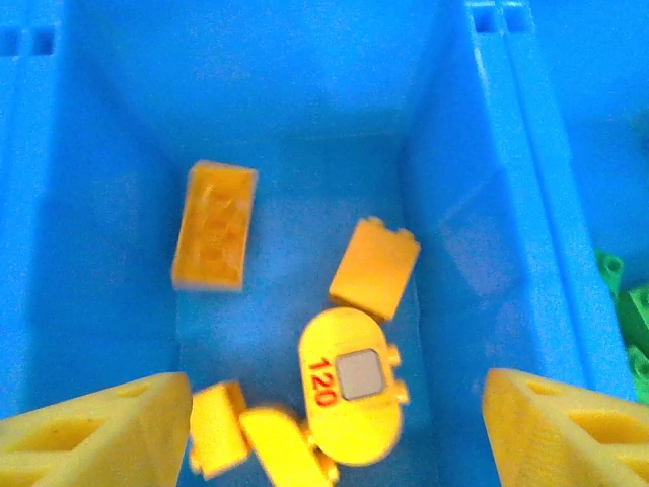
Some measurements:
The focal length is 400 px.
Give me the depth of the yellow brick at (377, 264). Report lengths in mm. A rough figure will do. 185
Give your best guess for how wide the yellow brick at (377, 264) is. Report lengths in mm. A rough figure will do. 31
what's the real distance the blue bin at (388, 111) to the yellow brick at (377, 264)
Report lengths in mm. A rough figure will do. 84
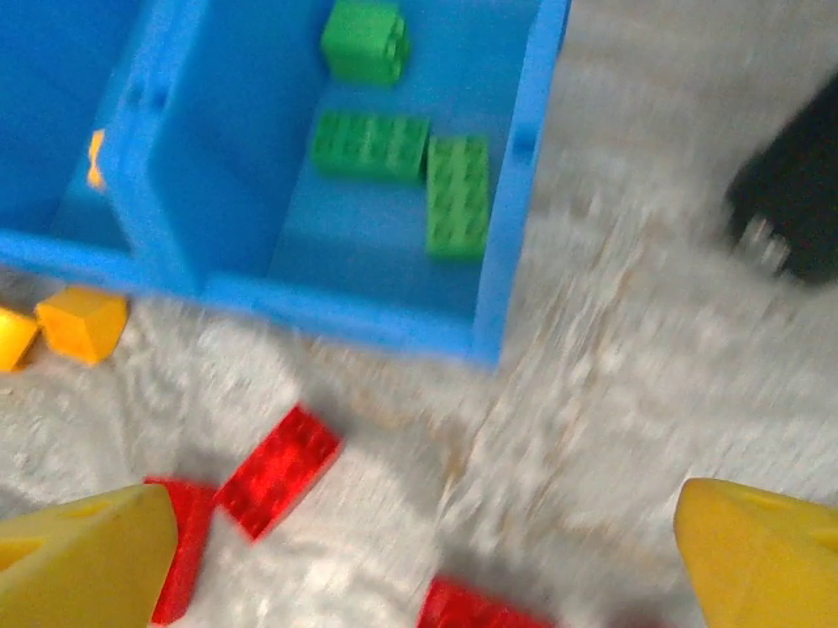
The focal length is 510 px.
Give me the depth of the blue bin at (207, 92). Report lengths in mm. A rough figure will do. 215
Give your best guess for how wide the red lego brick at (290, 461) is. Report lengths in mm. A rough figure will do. 33
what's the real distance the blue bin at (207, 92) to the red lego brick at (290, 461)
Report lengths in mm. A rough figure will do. 172
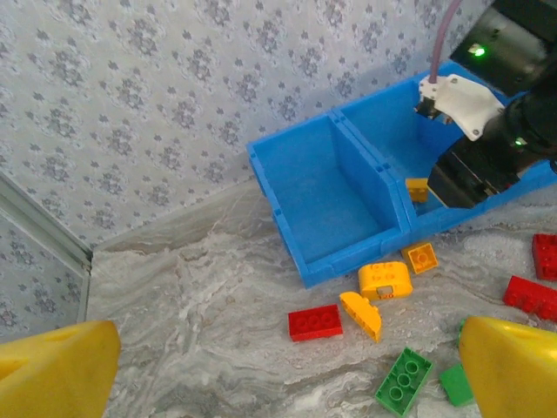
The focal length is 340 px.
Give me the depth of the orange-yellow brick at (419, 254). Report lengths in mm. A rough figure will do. 444
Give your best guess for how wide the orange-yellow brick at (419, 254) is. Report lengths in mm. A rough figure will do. 37
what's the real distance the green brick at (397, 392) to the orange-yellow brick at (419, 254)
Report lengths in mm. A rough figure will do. 171
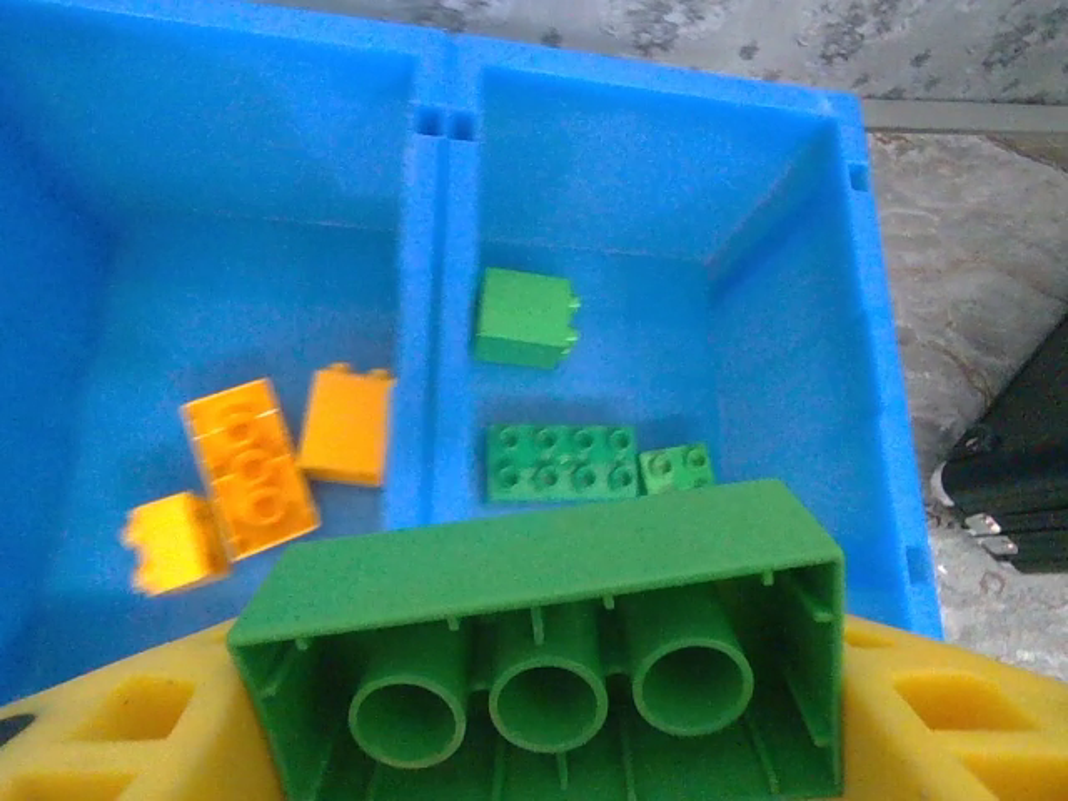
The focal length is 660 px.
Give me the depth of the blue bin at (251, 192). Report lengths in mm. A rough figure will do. 279
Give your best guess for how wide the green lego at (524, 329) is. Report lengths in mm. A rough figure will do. 38
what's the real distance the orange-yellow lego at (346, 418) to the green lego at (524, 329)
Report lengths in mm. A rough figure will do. 81
